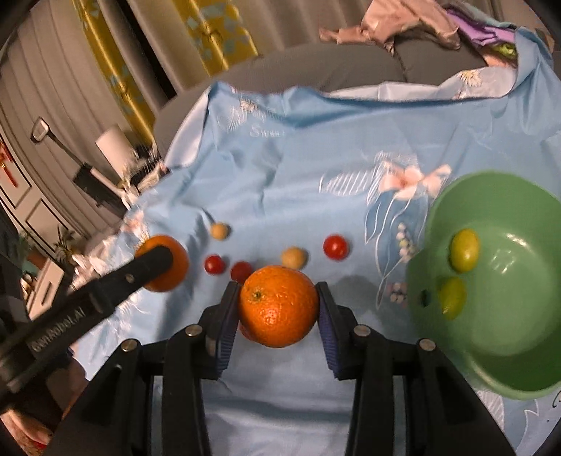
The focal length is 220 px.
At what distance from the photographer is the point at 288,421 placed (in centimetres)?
12.6

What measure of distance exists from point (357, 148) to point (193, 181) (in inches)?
14.47

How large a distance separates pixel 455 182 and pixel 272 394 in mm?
253

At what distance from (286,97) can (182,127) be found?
1.010 ft

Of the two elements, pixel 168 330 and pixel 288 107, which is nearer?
pixel 168 330

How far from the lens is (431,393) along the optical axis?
0.042 m

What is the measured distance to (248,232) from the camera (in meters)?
0.323

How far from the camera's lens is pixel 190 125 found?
54.8 cm

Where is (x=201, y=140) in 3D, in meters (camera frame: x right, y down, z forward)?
(-0.229, -0.253, 0.584)

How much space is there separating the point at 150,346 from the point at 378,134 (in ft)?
1.473

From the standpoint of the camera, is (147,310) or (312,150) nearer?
(147,310)

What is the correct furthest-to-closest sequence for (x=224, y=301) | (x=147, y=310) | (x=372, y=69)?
1. (x=372, y=69)
2. (x=147, y=310)
3. (x=224, y=301)

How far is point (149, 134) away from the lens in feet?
3.337

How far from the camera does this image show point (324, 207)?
29.1 centimetres

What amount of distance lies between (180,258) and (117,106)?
1349mm

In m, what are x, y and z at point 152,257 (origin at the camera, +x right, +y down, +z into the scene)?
(-0.082, 0.019, 0.125)

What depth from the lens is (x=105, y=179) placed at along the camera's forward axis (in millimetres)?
1059

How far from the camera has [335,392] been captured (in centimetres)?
14.5

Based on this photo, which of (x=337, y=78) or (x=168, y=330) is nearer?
(x=168, y=330)

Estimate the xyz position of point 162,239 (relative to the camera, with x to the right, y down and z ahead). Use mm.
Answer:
(-87, 8, 149)

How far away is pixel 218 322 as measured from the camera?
8.2 cm

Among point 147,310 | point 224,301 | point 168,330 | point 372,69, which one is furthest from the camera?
point 372,69

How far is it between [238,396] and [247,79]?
0.628 m
